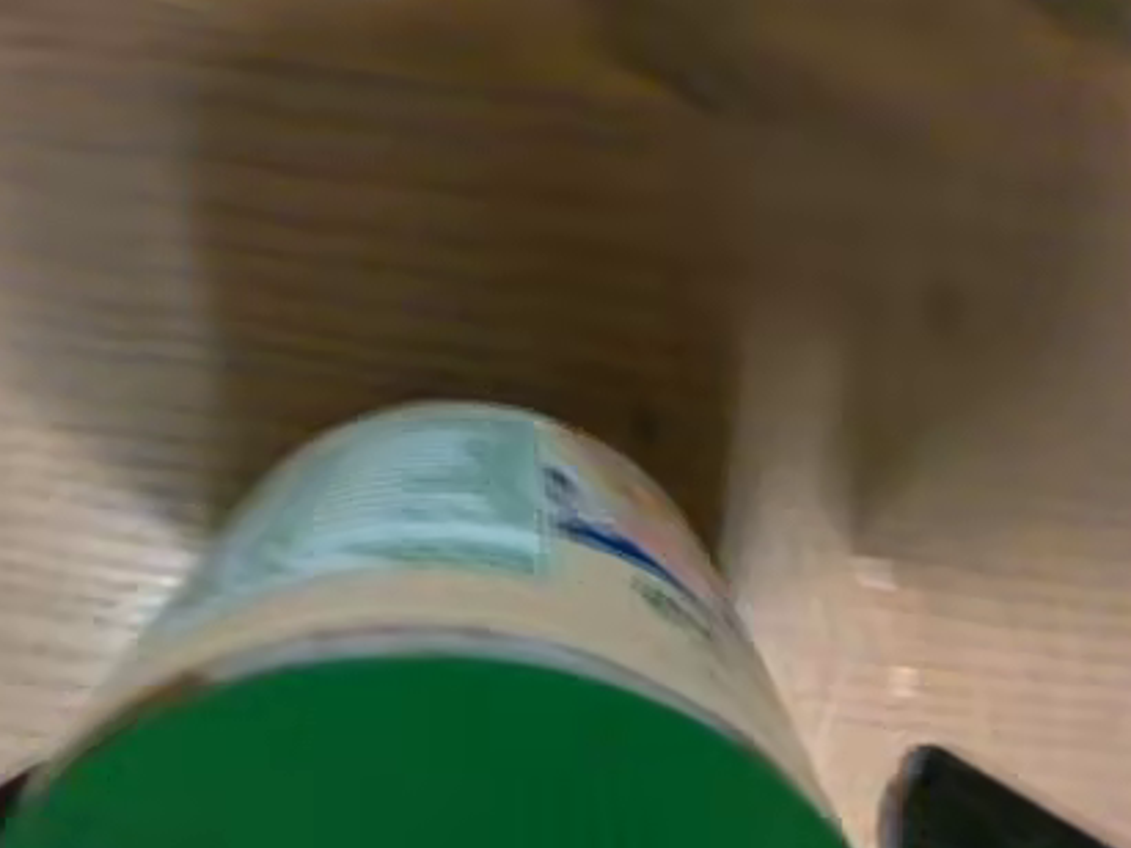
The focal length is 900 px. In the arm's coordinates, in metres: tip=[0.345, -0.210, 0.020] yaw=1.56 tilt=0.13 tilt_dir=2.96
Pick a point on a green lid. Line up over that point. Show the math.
Green lid: pixel (414, 810)
Going straight down, the gripper lands at: (485, 657)
Error right in the picture ≈ -0.005 m
Error up in the picture ≈ 0.029 m (measured in the arm's xy plane; from this camera angle, the point appears below the landing spot)
Picture right, in the arm's axes = (cos(yaw), sin(yaw)) = (cos(1.56), sin(1.56)) = (0.011, 1.000)
Picture up, in the arm's axes = (-sin(yaw), cos(yaw)) = (-1.000, 0.011)
Move = error right * picture right + error up * picture up = -0.005 * (0.011, 1.000) + 0.029 * (-1.000, 0.011) = (-0.029, -0.005) m
New position = tip + move = (0.345, -0.210) + (-0.029, -0.005) = (0.316, -0.215) m
Length of the move = sqrt((-0.029)^2 + (-0.005)^2) = 0.029 m
Lined up before moving (within 0.02 m)? 0.029 >= 0.02, so no
